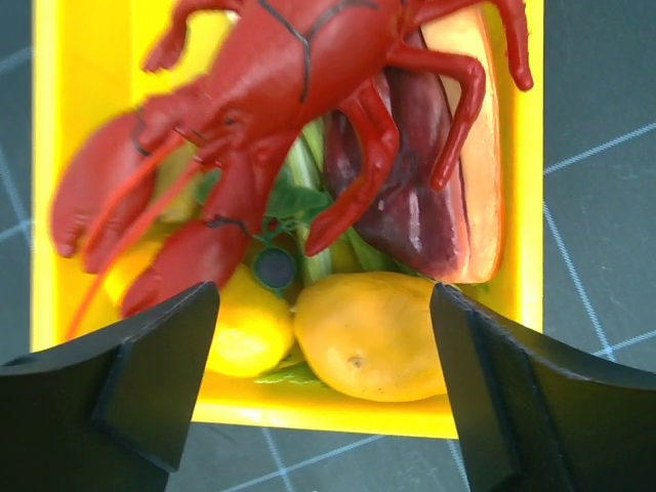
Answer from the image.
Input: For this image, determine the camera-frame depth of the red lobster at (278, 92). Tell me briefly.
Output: I'd say 14.5 cm.
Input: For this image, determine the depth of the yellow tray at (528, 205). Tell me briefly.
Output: I'd say 17.3 cm.
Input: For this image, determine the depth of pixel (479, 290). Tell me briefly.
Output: I'd say 20.2 cm.
